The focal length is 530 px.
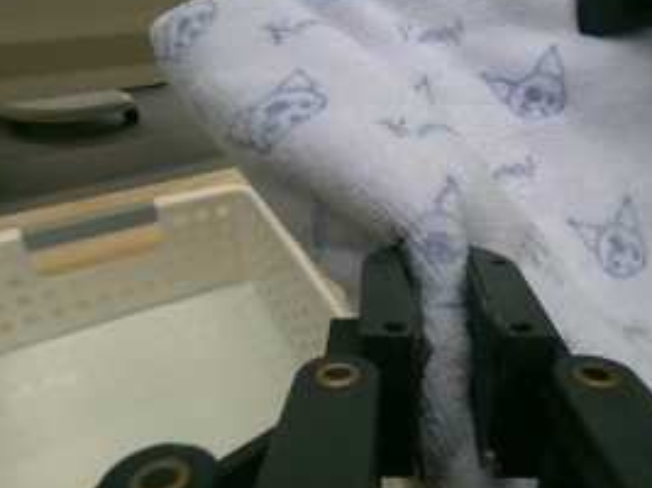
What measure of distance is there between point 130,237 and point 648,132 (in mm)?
329

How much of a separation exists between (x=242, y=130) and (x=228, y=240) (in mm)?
276

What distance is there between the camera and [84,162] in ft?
5.540

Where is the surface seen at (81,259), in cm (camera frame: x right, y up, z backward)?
(-16.2, -1.1, -37.1)

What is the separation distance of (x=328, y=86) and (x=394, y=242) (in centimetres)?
4.6

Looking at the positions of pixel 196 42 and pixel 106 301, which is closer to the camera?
pixel 196 42

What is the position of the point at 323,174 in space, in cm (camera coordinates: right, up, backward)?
(0.0, 1.5, -11.6)

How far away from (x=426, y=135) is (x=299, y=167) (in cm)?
3.1

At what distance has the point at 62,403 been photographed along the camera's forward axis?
1.106 ft

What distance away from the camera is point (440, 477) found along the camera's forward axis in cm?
8.9

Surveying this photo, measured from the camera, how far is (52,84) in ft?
4.328

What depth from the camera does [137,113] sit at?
6.250 ft

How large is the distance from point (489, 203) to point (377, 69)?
5.0 centimetres

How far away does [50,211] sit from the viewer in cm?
50.5

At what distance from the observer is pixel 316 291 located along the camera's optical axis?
0.304 metres

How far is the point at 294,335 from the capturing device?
358mm

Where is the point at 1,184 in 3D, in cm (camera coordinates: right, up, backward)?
(-90.8, 16.7, -158.7)

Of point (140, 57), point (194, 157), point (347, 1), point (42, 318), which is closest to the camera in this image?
point (347, 1)

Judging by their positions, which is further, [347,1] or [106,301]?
[106,301]

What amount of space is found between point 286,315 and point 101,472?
139 millimetres

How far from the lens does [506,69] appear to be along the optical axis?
0.590 ft

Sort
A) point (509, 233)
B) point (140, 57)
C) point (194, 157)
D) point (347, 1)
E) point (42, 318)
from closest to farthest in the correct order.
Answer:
1. point (509, 233)
2. point (347, 1)
3. point (42, 318)
4. point (140, 57)
5. point (194, 157)

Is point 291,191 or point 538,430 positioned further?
point 291,191
